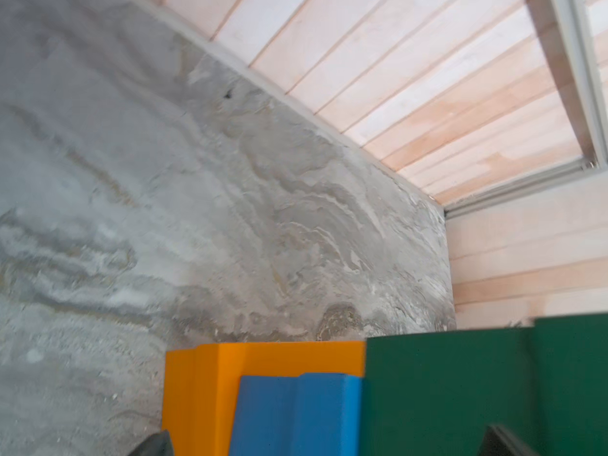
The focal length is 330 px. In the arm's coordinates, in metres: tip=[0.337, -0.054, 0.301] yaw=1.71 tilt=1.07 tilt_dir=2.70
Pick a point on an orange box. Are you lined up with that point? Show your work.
Orange box: at (205, 371)
Where the gripper would land if it went straight down: (94, 404)
Gap right in the picture: about 0.051 m
Gap up in the picture: about 0.025 m
Picture right, in the arm's axes = (cos(yaw), sin(yaw)) = (cos(1.71), sin(1.71)) = (-0.139, 0.990)
Picture up, in the arm's axes = (-sin(yaw), cos(yaw)) = (-0.990, -0.139)
Move = gap right * picture right + gap up * picture up = 0.051 * (-0.139, 0.990) + 0.025 * (-0.990, -0.139) = (-0.032, 0.047) m
New position = tip + move = (0.337, -0.054) + (-0.032, 0.047) = (0.305, -0.007) m
Distance to move = sqrt((-0.032)^2 + 0.047^2) = 0.057 m
Lined up (within 0.02 m)? 0.057 >= 0.02, so no
